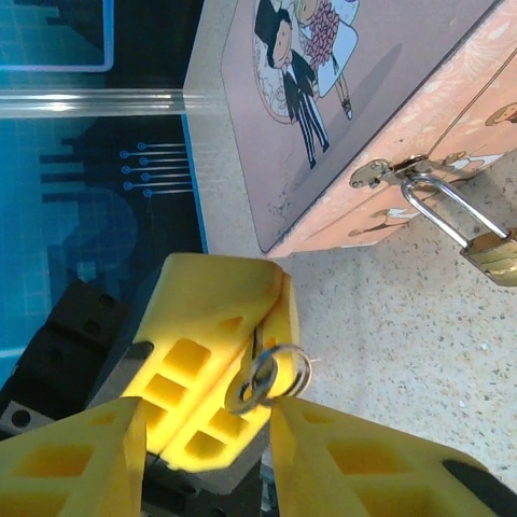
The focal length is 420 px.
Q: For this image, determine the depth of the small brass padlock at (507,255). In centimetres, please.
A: about 18.4 cm
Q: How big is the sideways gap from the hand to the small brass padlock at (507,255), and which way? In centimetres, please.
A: right by 13.3 cm
